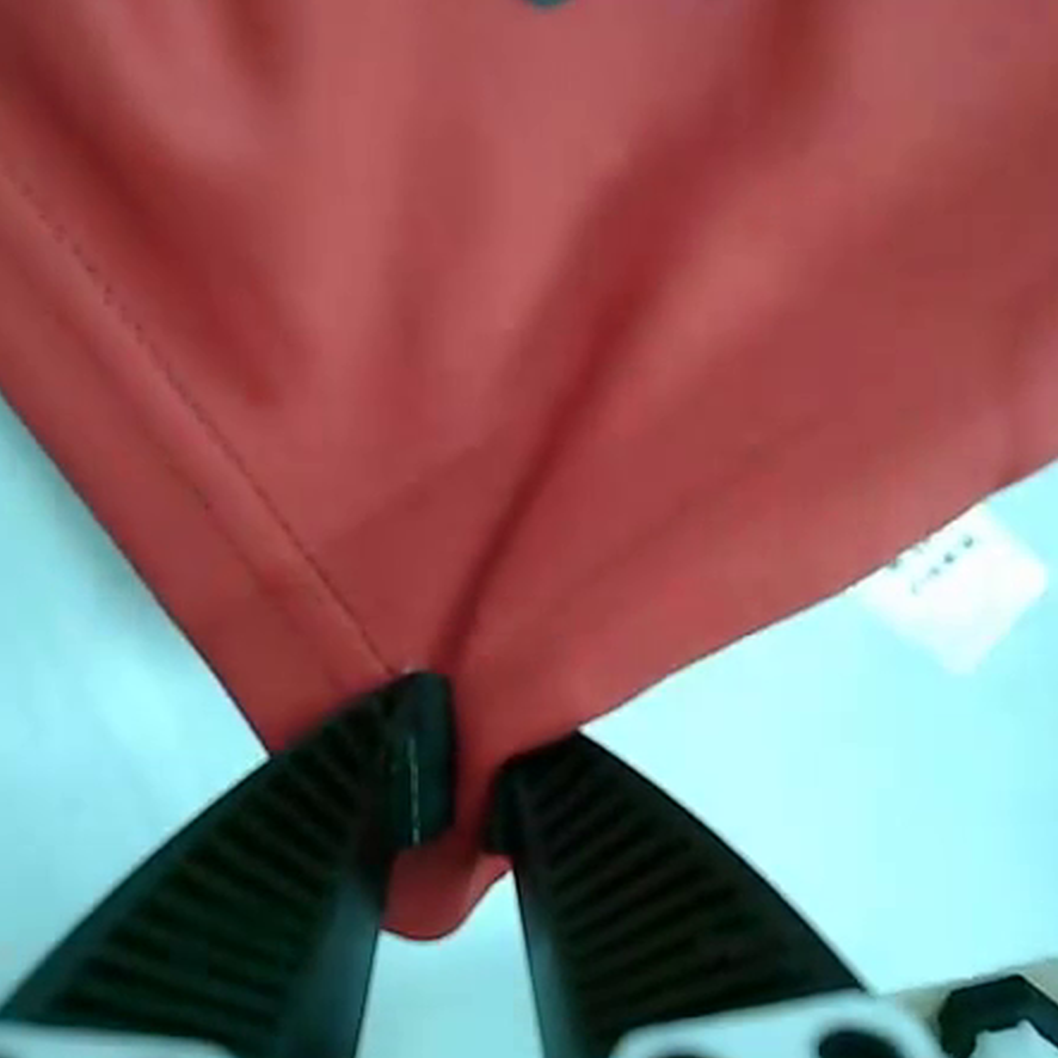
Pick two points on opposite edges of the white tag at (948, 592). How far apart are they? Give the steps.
Physical size ≈ 2.3 cm
Endpoints: (904, 639), (1009, 528)
Size in the image = √((1009 - 904)² + (639 - 528)²) = 153 px
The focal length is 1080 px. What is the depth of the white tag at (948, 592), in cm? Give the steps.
Depth = focal length · physical size / size in the image = 1080 · 2.3 / 153 = 16.2 cm
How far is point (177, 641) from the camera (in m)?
0.165
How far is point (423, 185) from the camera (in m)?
0.132
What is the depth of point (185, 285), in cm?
13.4
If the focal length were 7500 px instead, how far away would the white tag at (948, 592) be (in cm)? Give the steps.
Depth = focal length · physical size / size in the image = 7500 · 2.3 / 153 = 112.7 cm
